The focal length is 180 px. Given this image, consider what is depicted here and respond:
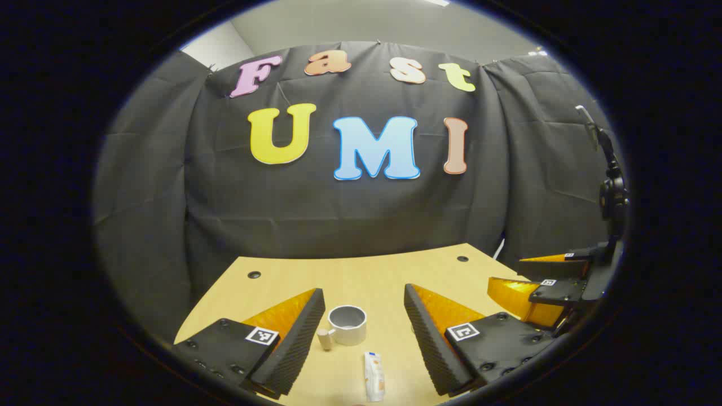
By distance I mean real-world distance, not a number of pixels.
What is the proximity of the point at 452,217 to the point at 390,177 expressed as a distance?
15.75 inches

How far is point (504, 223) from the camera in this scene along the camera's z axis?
2.769 ft

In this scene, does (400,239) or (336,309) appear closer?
(336,309)

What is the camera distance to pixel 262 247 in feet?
2.521

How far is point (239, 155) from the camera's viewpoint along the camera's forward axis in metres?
0.731

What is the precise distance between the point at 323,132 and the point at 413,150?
1.426 ft

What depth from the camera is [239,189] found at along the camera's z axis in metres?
0.748

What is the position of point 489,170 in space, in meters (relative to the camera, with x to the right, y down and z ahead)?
(0.714, -0.234, 0.802)

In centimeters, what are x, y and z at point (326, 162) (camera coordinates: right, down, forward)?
(-15.7, -22.8, 77.5)

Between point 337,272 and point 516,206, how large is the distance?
1017 mm

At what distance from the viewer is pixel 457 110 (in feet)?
2.481

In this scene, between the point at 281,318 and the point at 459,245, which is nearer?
the point at 281,318

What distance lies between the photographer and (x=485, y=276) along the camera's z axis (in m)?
0.530

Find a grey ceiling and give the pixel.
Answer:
[395, 25]

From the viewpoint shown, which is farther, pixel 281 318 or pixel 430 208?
pixel 430 208

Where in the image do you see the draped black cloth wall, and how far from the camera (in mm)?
(350, 208), 796 mm

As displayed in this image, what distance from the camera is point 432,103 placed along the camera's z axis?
74.7 cm

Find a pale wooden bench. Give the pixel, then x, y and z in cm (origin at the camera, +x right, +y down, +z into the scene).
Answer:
(361, 278), at (0.0, 29.0, 60.0)

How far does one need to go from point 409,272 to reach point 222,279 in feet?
2.392

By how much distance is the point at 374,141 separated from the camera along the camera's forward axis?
30.52 inches
